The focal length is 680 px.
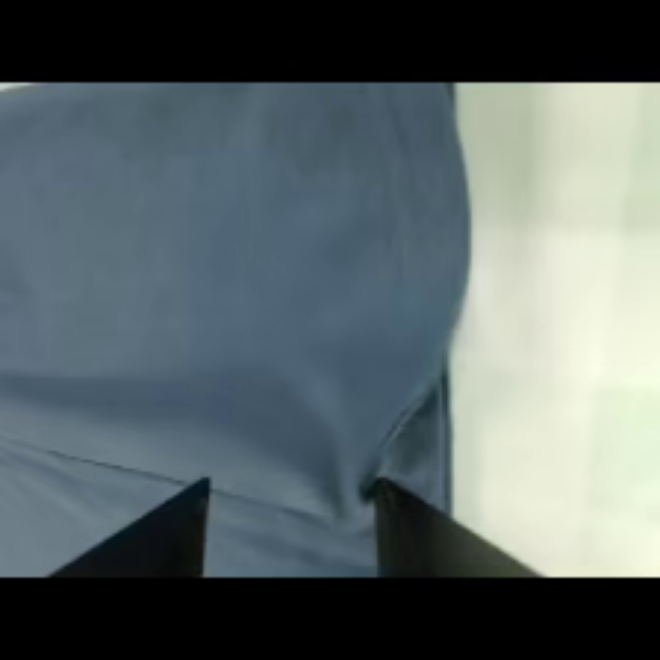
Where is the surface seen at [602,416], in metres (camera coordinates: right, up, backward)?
(0.087, -0.014, -0.187)

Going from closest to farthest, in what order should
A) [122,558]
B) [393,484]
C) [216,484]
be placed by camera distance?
[122,558] < [393,484] < [216,484]

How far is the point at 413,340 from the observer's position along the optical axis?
0.685ft

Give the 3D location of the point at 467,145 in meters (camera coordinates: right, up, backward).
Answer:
(0.047, 0.058, -0.176)

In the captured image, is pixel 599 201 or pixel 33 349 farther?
pixel 33 349

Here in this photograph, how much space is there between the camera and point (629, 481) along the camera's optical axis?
7.52 inches

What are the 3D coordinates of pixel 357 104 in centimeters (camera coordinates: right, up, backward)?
(2.0, 7.2, -18.5)

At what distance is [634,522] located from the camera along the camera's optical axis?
0.20 meters

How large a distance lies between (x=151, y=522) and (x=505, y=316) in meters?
0.11

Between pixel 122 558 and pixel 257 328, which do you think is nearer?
pixel 122 558

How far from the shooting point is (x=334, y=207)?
0.660ft

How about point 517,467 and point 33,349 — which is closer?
point 517,467

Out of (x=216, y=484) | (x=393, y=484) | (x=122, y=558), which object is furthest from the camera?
(x=216, y=484)

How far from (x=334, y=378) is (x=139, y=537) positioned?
0.327 ft

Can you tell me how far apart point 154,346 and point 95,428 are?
6.5cm

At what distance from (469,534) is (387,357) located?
7.6cm

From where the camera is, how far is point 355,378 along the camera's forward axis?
226 millimetres

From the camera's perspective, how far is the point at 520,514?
0.707ft

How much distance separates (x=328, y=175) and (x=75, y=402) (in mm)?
169

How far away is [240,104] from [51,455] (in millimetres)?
203

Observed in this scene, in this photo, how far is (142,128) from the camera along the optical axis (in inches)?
8.89

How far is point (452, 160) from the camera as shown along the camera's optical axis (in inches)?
7.08

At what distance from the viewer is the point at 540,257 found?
0.589 ft
